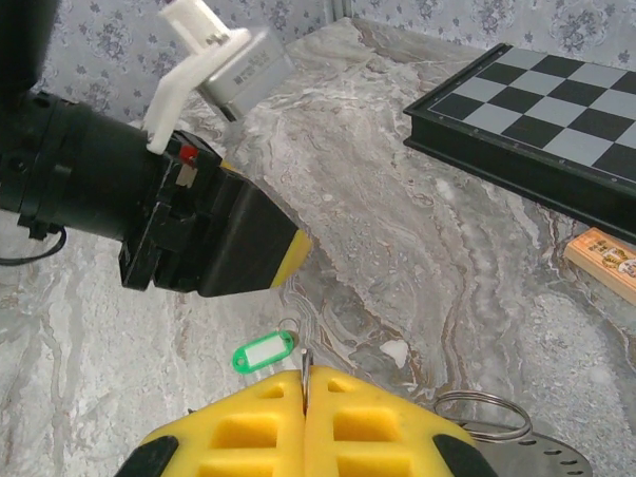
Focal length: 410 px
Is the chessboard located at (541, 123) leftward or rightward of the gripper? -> Right
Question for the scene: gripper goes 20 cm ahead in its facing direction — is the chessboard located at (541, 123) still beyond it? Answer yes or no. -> Yes
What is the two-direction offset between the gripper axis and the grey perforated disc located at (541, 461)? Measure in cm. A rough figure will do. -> 14 cm right, 15 cm down
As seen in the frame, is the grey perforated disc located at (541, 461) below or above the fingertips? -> Below
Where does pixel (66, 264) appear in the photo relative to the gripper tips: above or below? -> Above
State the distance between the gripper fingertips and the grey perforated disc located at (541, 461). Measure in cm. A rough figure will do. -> About 22 cm
